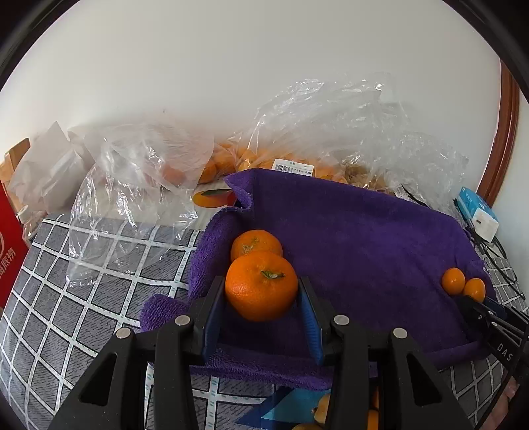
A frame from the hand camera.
- When the stemmed mandarin is moved to the purple towel at pixel 364,232, does it go right or left in the photo?
[1] left
[2] right
- [2] right
- Is the stemmed mandarin narrow enough for the fingers, given they open to 2.1 cm?
[1] No
[2] Yes
- [1] No
- Suppose the purple towel at pixel 364,232 doesn't move. Would the stemmed mandarin have to travel farther from the camera or closer to the camera to reach it?
[1] closer
[2] farther
- [2] farther
